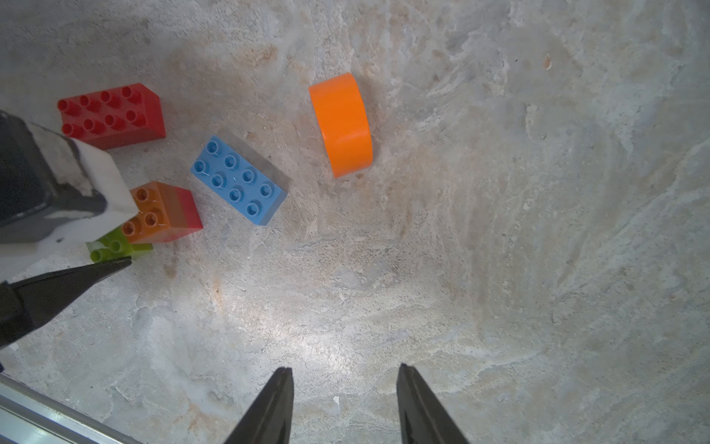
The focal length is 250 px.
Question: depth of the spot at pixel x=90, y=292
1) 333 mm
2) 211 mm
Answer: 2)

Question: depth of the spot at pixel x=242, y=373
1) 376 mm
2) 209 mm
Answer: 2)

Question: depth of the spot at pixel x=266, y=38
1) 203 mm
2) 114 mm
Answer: 1)

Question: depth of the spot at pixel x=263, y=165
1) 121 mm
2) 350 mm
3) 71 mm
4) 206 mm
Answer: 4)

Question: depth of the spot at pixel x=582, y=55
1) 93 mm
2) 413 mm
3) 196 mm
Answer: 3)

